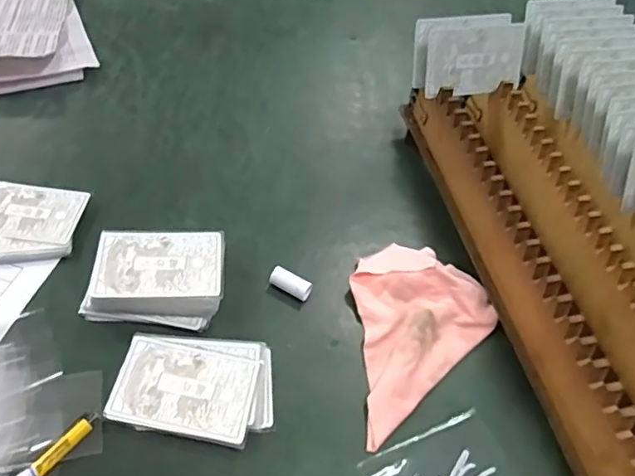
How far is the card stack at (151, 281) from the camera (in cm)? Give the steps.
Endpoints: (89, 281), (223, 281)
True span ~ 9.5 cm
Span in the image = 223 - 89 = 134 px
Focal length ~ 540 px
Depth = focal length * true span / span in the image = 540 * 9.5 / 134 = 38.3 cm
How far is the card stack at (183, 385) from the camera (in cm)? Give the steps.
Endpoints: (110, 395), (265, 410)
True span ~ 10.0 cm
Span in the image = sqrt((265 - 110)**2 + (410 - 395)**2) = 156 px
Depth = focal length * true span / span in the image = 540 * 10.0 / 156 = 34.6 cm
